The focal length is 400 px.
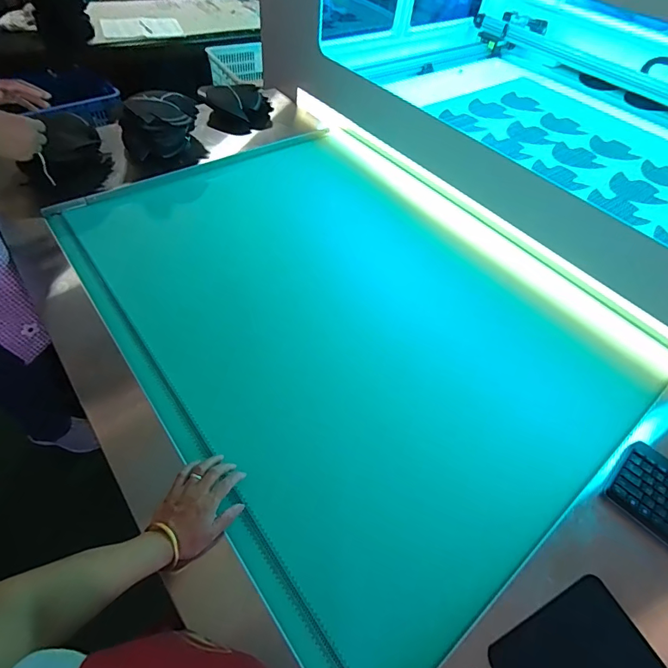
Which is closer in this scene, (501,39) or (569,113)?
(569,113)

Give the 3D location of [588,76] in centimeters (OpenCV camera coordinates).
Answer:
(128.5, -129.8, 200.1)

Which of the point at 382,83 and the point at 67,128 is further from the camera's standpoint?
the point at 382,83

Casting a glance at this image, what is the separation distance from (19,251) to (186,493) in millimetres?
764

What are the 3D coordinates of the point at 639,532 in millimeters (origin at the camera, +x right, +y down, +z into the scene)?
(490, 318, 636)

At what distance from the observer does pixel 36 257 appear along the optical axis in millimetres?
957

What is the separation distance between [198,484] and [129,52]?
249.8 centimetres

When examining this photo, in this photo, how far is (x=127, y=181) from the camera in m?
1.11

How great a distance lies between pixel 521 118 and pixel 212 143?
1271 mm

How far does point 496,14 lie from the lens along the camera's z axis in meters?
2.15

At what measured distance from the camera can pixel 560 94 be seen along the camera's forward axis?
1937 millimetres

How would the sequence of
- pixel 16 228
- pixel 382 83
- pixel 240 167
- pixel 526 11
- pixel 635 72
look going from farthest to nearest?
pixel 526 11, pixel 635 72, pixel 382 83, pixel 240 167, pixel 16 228

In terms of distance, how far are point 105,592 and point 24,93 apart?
1092 mm

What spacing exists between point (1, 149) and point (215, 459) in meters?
0.80

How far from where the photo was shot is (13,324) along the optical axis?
93.8 centimetres

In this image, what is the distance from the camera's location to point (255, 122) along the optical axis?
138.0cm

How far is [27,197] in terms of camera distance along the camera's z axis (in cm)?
112.5

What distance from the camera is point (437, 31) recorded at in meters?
2.00

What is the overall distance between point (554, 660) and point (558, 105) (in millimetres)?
2110

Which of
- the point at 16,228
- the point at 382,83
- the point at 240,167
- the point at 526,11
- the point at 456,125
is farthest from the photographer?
the point at 526,11

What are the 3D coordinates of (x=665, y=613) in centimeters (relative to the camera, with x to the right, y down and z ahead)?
(50.7, 42.7, 60.7)

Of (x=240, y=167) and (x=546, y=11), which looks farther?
(x=546, y=11)

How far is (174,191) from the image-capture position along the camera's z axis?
1.12 m
